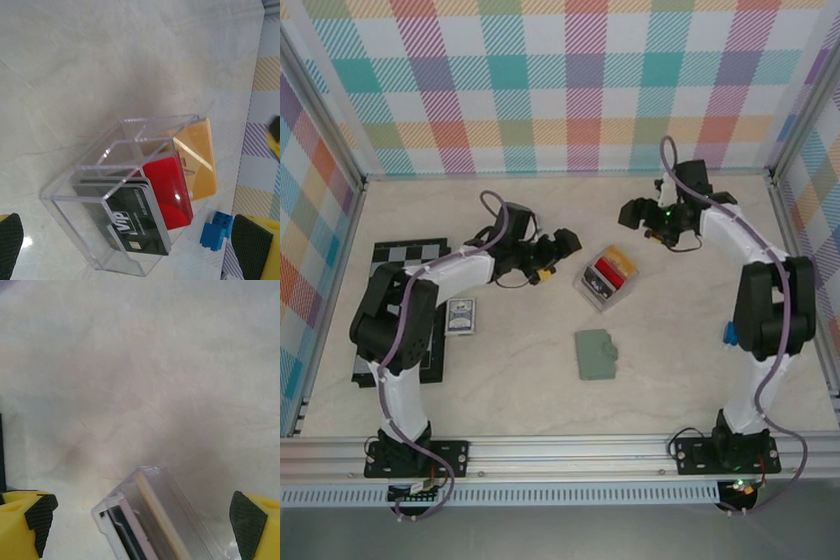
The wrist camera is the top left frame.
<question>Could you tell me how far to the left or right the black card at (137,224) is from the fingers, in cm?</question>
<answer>0.9 centimeters to the right, roughly.</answer>
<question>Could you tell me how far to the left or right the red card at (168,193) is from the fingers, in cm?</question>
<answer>3.5 centimeters to the right, roughly.</answer>
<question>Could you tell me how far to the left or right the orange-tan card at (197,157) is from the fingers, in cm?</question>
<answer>6.1 centimeters to the right, roughly.</answer>
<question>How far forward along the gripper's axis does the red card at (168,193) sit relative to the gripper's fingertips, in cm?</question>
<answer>Estimated 7.9 centimeters.</answer>
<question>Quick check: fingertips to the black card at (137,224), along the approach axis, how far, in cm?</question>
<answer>About 6.2 centimeters, forward only.</answer>
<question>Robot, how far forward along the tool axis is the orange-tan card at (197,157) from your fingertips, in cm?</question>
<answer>Approximately 9.9 centimeters.</answer>
